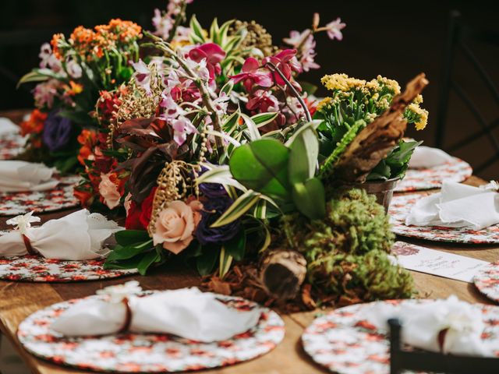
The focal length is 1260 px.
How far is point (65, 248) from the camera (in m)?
2.023
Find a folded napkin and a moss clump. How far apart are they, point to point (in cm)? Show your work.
Folded napkin: at (157, 315), depth ≈ 168.7 cm
Moss clump: at (349, 250), depth ≈ 182.4 cm
Difference in the image plane ≈ 28.0 cm
Depth difference = 182.4 − 168.7 = 13.7 cm
Total distance = √(difference in the image plane² + depth difference²) = √(28.0² + 13.7²) = 31.2 cm
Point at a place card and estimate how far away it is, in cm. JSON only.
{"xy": [437, 262], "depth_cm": 199.0}
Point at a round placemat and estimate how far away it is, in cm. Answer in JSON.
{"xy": [148, 344], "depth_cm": 167.2}
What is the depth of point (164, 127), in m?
2.004
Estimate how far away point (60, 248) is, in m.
2.026
